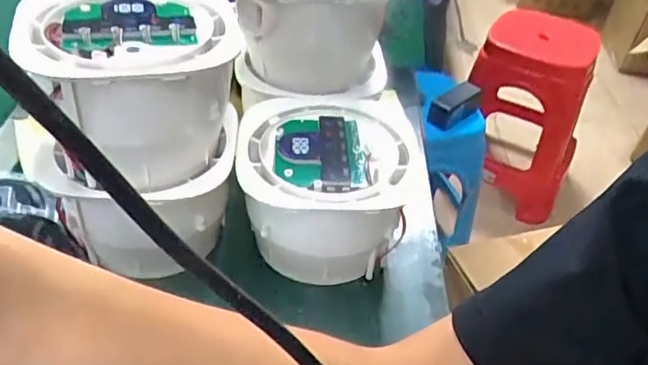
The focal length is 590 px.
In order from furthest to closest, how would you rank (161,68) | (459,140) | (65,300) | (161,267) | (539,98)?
(539,98), (459,140), (161,267), (161,68), (65,300)

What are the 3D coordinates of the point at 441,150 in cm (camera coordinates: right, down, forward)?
(26.4, -7.1, 132.5)

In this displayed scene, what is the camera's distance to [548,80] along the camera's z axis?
1.518 metres

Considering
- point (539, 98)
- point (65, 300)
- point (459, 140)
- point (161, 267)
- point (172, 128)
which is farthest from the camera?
point (539, 98)

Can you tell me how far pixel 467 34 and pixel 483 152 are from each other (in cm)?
127.3

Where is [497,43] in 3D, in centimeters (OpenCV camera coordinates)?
(47.3, -37.7, 159.6)

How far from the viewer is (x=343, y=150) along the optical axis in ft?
1.467

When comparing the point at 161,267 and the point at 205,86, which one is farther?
the point at 161,267

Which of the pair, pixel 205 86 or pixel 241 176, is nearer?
pixel 205 86

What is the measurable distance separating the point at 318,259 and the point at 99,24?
22.1cm

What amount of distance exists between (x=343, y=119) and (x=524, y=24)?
4.295 feet

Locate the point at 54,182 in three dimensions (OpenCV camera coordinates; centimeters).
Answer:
(-18.0, 0.0, 39.2)

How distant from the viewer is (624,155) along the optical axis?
2.081 m

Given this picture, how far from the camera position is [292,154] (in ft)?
1.454

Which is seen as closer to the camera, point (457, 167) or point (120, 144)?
point (120, 144)

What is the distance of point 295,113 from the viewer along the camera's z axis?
0.488 meters

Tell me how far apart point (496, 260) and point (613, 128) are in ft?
3.832

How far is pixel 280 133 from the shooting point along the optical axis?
46.7 centimetres

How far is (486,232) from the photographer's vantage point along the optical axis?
1715 millimetres

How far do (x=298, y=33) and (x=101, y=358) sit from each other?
1.062ft

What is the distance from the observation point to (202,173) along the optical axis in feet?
1.394

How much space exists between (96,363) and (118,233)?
21.6 cm

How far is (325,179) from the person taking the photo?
0.426m
